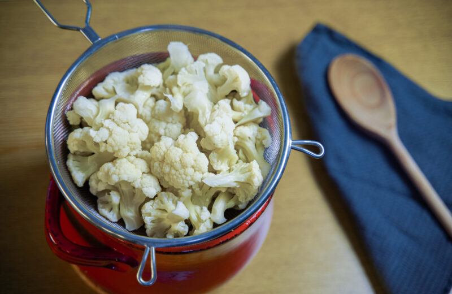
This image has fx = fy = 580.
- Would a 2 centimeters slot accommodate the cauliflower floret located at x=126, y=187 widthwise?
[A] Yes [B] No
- [B] No
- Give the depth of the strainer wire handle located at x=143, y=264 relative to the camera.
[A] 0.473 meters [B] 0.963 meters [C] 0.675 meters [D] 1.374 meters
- [A] 0.473 meters
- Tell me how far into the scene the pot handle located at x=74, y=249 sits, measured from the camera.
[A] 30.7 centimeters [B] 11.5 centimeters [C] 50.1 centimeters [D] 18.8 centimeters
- [C] 50.1 centimeters
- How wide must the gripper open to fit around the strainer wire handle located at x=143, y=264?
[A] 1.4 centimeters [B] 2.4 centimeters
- [A] 1.4 centimeters
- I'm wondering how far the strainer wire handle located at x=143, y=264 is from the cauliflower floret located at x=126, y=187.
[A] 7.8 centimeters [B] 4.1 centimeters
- [A] 7.8 centimeters
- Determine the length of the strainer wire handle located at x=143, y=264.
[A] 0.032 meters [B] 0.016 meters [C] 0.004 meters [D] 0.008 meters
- [A] 0.032 meters
